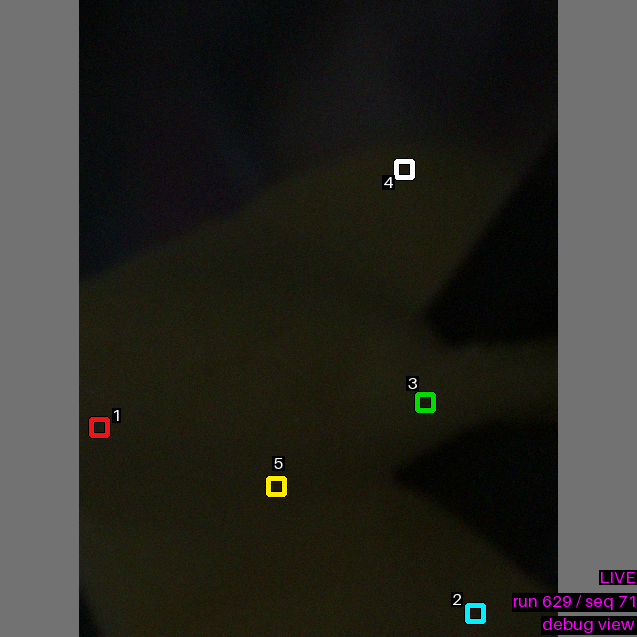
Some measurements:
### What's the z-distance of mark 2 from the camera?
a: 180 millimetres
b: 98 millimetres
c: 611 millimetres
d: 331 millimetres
b

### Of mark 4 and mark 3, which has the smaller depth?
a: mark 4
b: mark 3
b

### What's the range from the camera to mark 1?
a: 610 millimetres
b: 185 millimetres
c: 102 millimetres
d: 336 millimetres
c

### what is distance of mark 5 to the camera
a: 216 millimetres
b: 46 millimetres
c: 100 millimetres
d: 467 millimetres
c

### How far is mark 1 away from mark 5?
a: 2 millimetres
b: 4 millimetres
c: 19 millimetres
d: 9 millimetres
c

